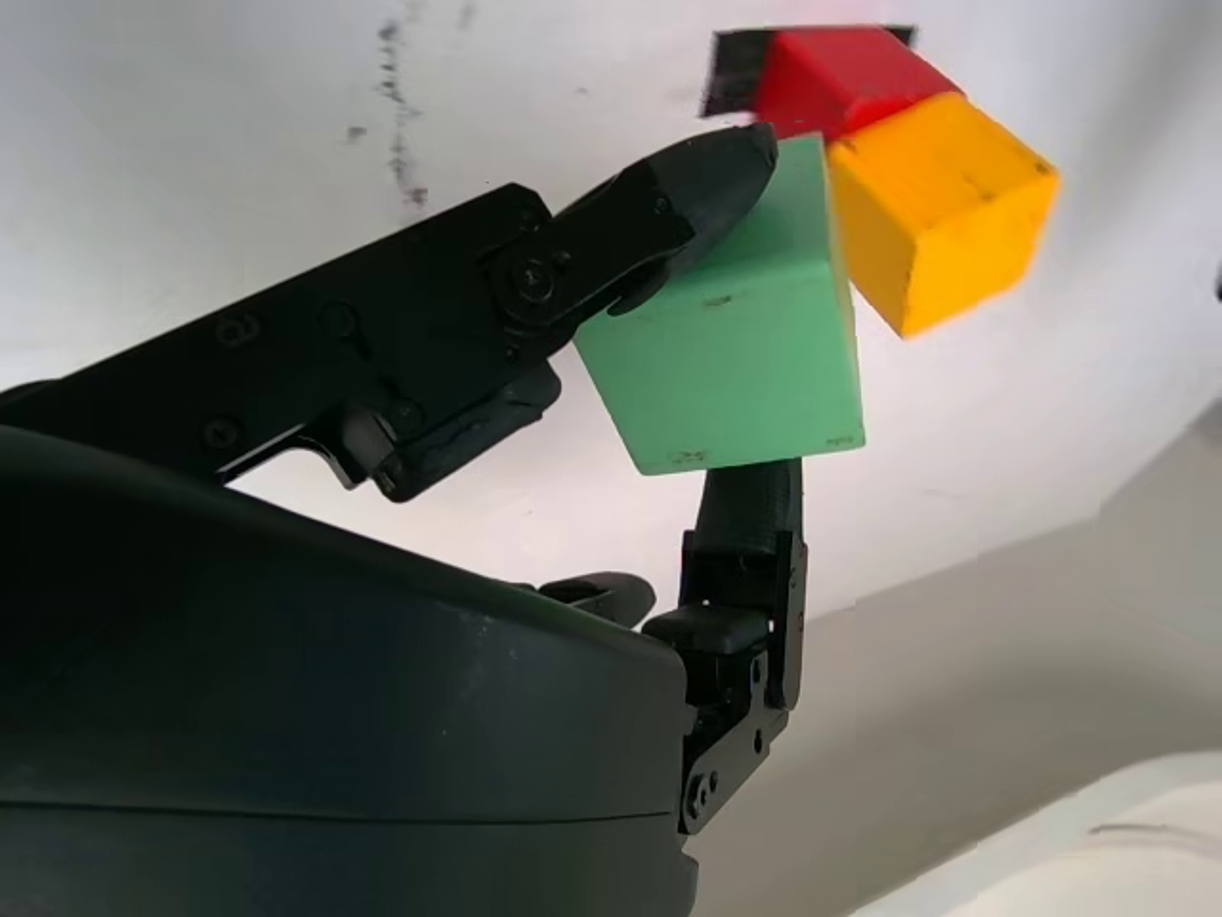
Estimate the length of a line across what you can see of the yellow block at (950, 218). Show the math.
True size ≈ 6.3 cm
Opposite edges: (901, 113), (987, 295)
Size in the image = √((987 − 901)² + (295 − 113)²) = 201 px
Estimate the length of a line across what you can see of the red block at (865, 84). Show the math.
True size ≈ 6.3 cm
Opposite edges: (760, 84), (953, 84)
Size in the image = 953 − 760 = 193 px
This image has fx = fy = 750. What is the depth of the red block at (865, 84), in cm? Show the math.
Distance = focal length × true size ÷ size in the image = 750 × 6.3 ÷ 193 = 24.5 cm
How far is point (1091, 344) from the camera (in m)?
0.541
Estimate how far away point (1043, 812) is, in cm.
74.2
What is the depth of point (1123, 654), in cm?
108.5
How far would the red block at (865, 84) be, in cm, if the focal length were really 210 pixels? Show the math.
Distance = focal length × true size ÷ size in the image = 210 × 6.3 ÷ 193 = 6.9 cm
